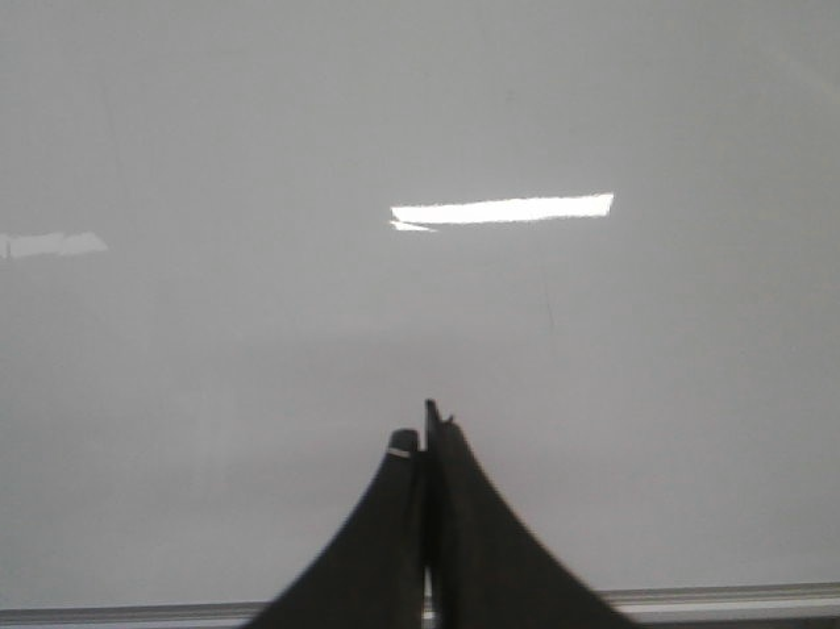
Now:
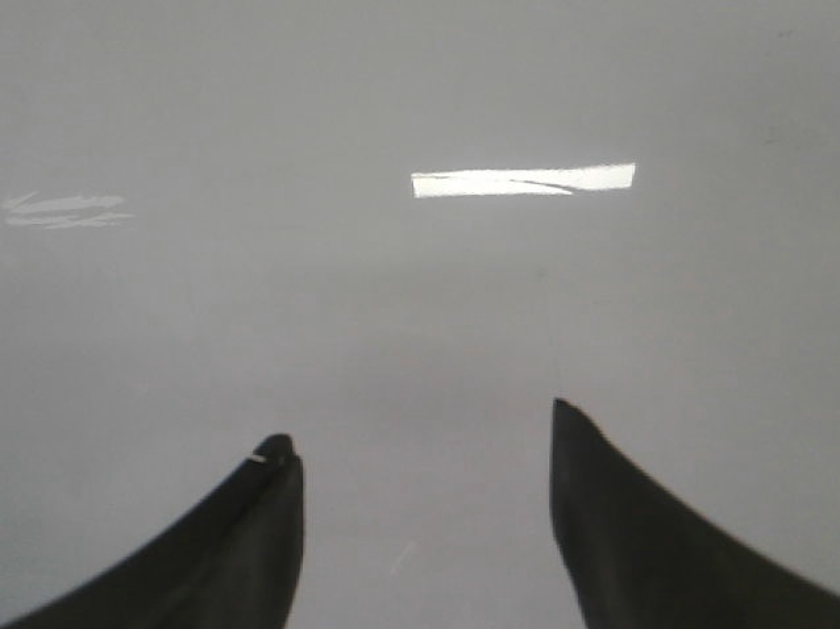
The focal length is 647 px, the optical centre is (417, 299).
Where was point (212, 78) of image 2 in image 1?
out of view
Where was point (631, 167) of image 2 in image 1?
out of view
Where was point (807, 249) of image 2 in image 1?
[799, 60]
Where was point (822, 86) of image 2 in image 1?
out of view
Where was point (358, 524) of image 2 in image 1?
[306, 399]
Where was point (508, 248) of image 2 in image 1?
[470, 69]
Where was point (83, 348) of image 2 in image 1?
out of view
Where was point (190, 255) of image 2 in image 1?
[111, 90]
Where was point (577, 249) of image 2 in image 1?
[546, 68]
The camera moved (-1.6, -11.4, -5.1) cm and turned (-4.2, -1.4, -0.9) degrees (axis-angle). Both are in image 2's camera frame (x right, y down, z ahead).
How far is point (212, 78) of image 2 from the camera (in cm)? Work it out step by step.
Match in image 1: out of view, so can't triangulate
Depth ~ 38.6 cm
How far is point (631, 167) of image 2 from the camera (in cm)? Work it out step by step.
Match in image 1: out of view, so can't triangulate
Depth ~ 37.0 cm
